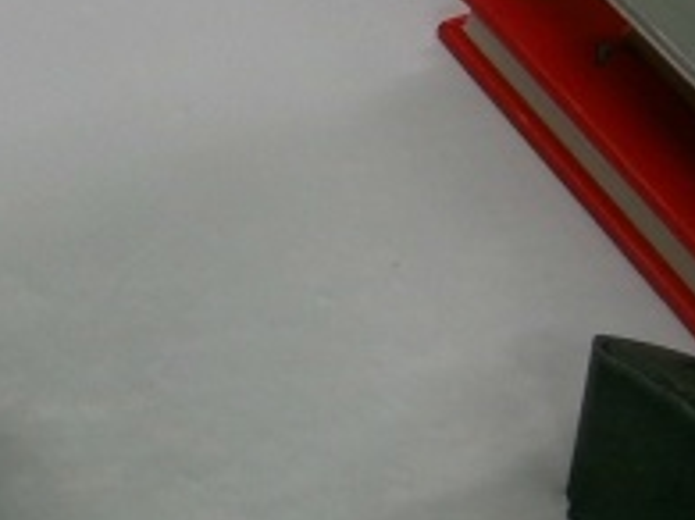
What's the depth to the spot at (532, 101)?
5.4 in.

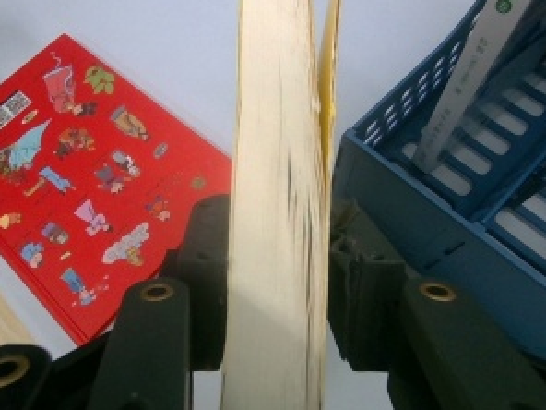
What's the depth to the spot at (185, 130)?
12.9 in.

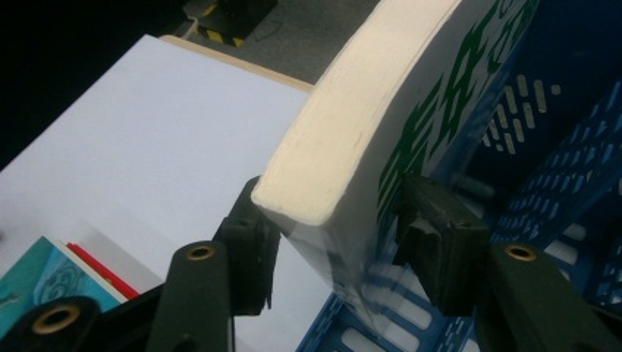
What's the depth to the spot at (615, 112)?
5.9 in.

